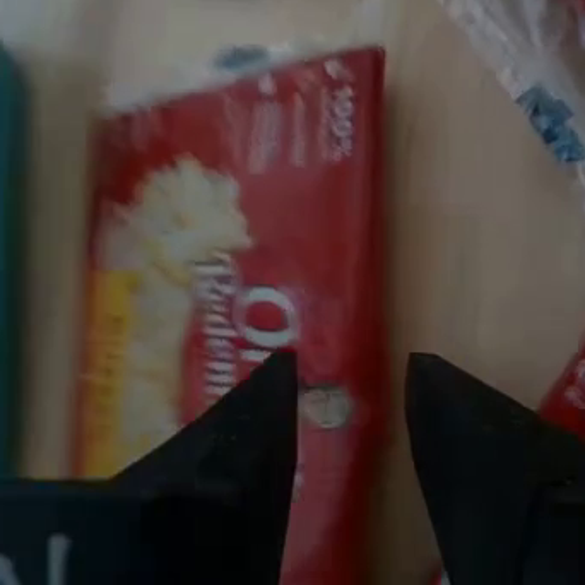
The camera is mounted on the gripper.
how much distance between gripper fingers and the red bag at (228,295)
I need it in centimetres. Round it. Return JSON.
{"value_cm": 5}

